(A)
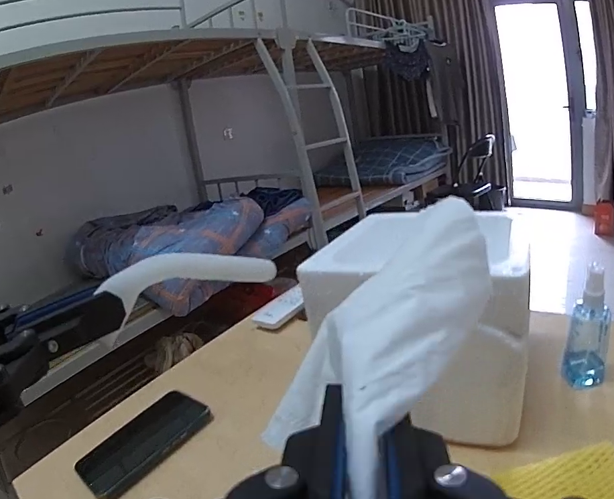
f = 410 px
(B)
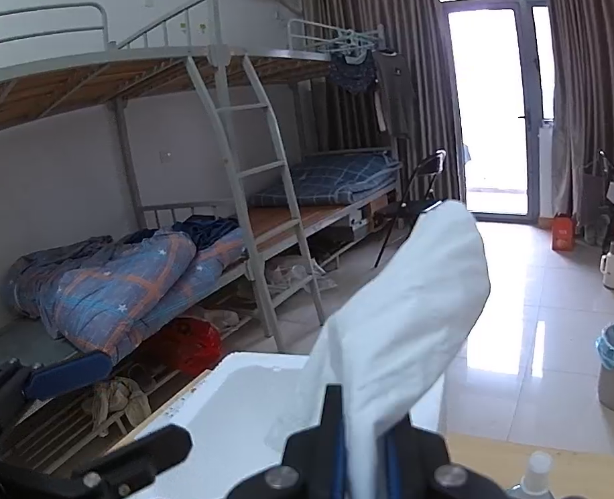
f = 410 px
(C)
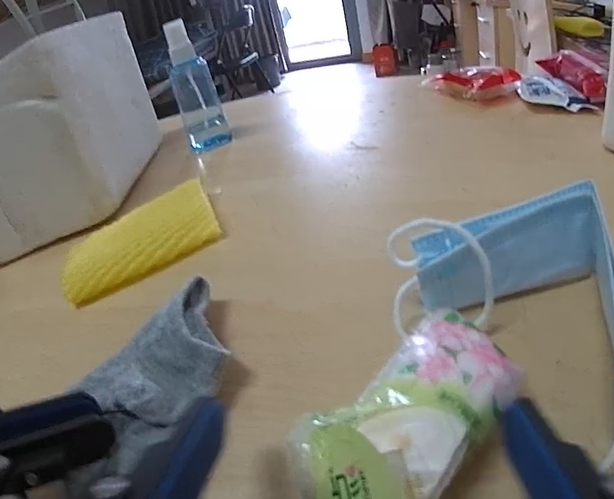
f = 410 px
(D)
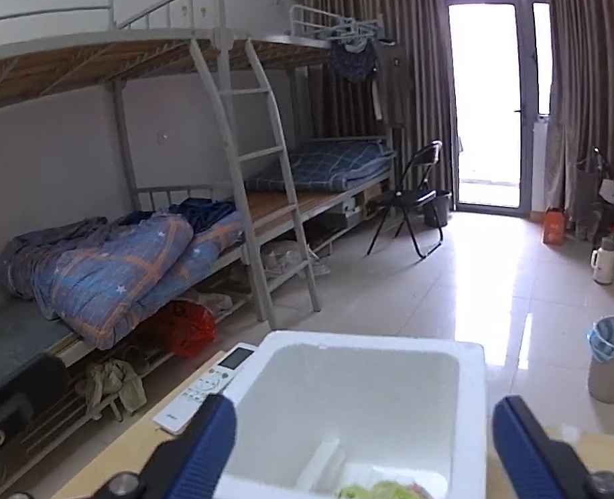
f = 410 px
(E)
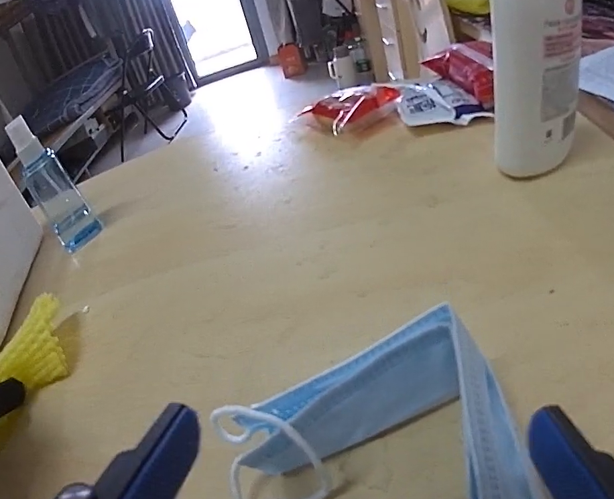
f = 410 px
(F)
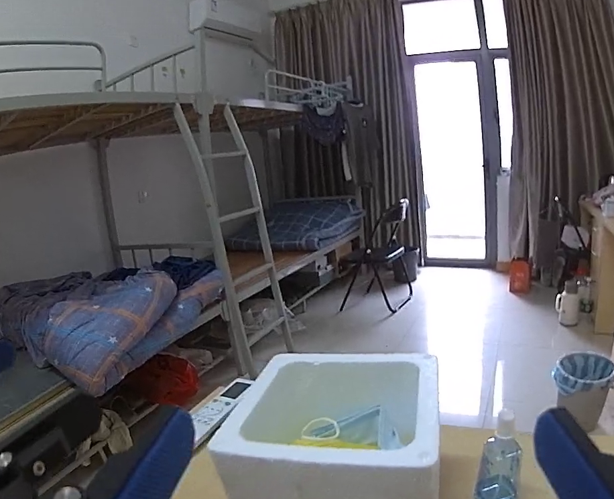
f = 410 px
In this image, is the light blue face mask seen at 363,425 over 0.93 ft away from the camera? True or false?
true

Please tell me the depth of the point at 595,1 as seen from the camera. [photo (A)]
~7.4 ft

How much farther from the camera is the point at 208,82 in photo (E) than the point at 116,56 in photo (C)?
10.3 ft

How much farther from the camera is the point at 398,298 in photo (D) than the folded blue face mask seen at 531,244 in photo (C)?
6.8 ft

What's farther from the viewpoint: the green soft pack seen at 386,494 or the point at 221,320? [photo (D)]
the point at 221,320

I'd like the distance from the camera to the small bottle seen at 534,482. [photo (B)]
~0.7 ft

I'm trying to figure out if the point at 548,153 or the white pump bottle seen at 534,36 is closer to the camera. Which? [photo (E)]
the white pump bottle seen at 534,36

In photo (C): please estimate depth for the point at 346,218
~0.8 ft

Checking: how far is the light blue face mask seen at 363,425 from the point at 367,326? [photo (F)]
~7.5 ft

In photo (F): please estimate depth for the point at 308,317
~9.5 ft

